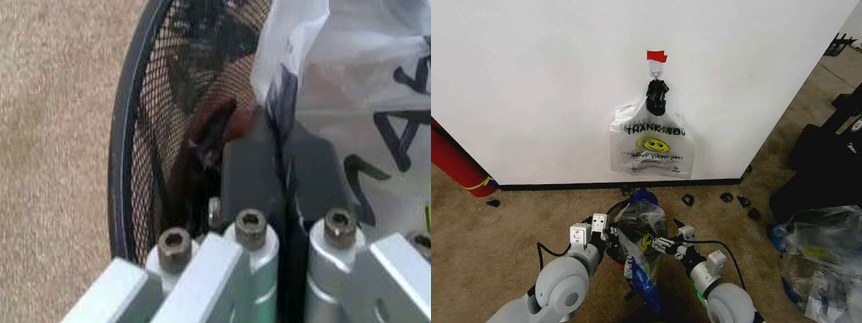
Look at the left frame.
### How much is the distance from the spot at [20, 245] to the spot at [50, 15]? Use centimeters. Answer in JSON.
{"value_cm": 19.3}

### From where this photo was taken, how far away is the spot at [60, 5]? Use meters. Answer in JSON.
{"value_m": 0.430}

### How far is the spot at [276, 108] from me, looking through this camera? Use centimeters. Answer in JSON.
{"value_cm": 12.5}

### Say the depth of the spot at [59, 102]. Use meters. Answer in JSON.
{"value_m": 0.405}

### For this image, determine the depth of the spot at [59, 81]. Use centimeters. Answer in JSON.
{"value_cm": 41.0}

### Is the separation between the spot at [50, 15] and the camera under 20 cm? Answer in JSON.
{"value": false}

